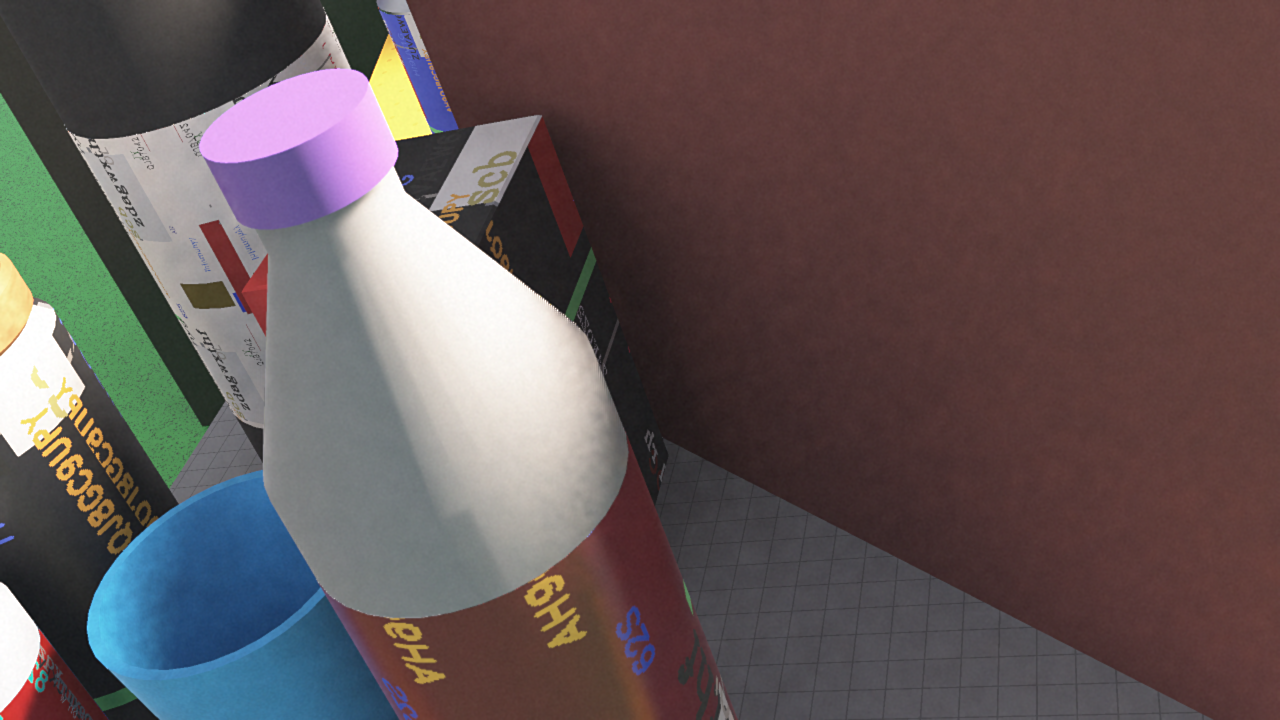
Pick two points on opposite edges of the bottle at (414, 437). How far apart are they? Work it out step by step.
Physical size ~ 6.5 cm
Edge pixels: (269, 496), (598, 365)
Size in the image = sqrt((598 - 269)**2 + (496 - 365)**2) = 354 px
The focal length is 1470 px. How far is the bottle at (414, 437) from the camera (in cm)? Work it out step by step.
Depth = focal length * physical size / size in the image = 1470 * 6.5 / 354 = 27.0 cm
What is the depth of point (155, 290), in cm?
224.6
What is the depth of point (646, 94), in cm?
37.9
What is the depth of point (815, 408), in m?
0.41
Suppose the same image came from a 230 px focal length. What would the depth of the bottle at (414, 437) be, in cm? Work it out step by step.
Depth = focal length * physical size / size in the image = 230 * 6.5 / 354 = 4.2 cm
